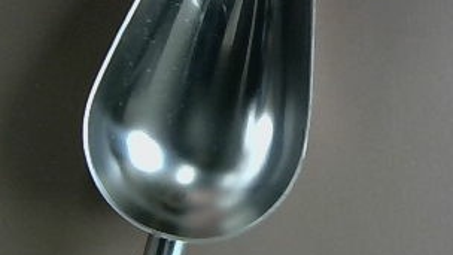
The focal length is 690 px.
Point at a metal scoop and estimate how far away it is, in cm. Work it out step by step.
Position in the image: (200, 100)
Edges: (84, 129), (266, 214)
Span in pixels = sqrt((266 - 84)^2 + (214 - 129)^2) = 201 px
Physical span ≈ 8.8 cm
Distance from the camera = focal length * physical span / span in pixels = 690 * 8.8 / 201 = 30.2 cm
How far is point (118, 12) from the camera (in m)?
0.343
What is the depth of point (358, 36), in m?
0.350
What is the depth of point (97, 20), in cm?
34.3
